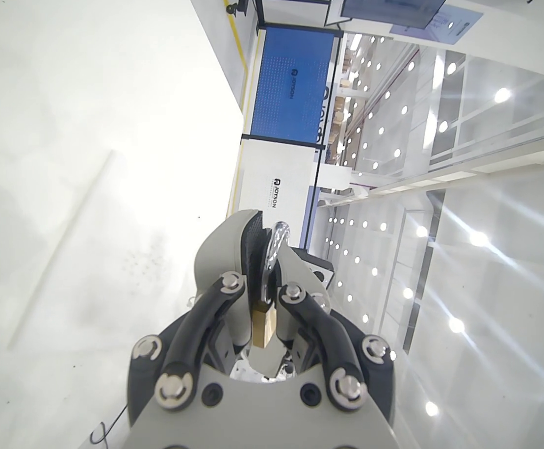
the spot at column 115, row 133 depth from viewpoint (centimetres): 23
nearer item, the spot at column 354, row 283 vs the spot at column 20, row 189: spot at column 20, row 189
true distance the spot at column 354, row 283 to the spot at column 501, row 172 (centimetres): 411
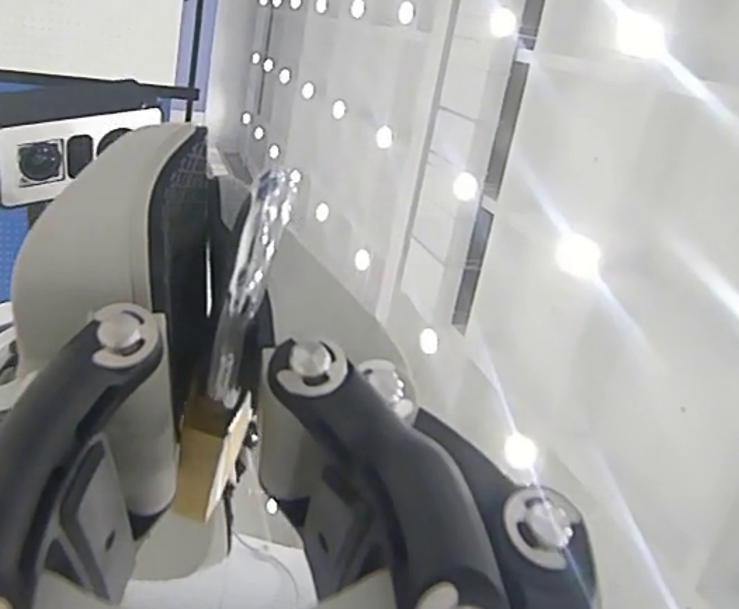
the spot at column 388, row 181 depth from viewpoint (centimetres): 728
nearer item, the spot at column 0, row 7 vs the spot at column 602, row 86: spot at column 0, row 7
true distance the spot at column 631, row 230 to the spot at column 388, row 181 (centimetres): 241
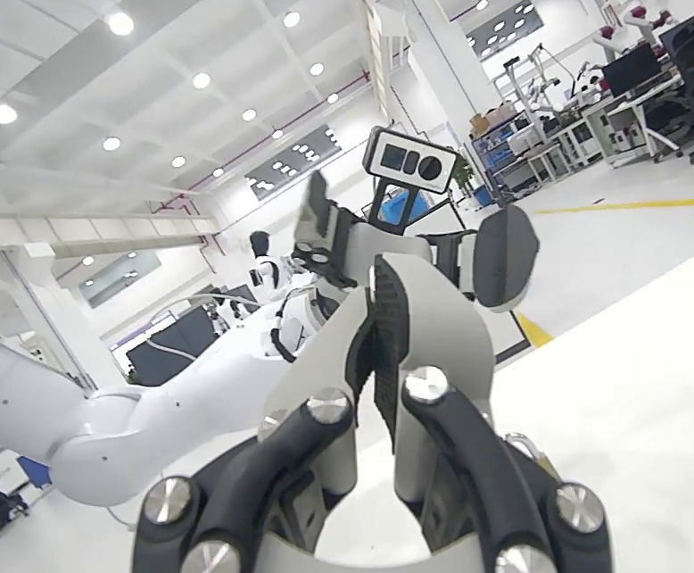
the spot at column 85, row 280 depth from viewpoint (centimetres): 572
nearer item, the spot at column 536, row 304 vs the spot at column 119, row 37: spot at column 536, row 304
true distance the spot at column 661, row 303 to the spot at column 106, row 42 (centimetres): 425
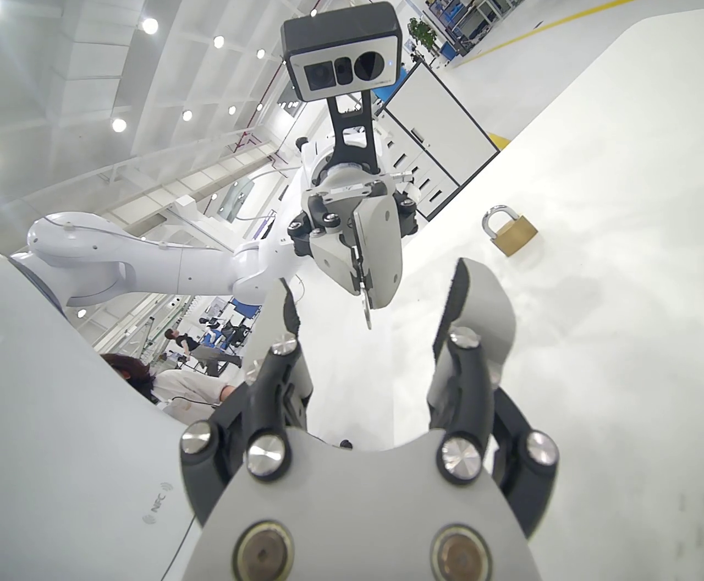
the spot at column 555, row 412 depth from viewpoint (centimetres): 18
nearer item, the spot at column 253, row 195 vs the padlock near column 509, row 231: padlock near column 509, row 231
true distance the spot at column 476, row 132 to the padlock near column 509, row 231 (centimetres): 198
